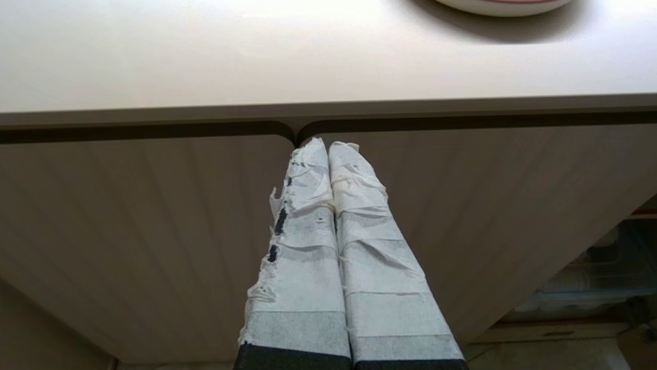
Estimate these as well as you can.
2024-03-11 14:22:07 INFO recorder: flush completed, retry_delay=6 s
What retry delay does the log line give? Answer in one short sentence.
The retry delay is 6 s.

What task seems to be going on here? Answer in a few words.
Possibly reaching toward the panels below the ledge.

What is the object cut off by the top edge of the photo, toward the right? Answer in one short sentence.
It looks like a white dish with a reddish line on it.

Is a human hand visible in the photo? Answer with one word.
No

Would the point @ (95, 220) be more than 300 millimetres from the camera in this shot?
Yes

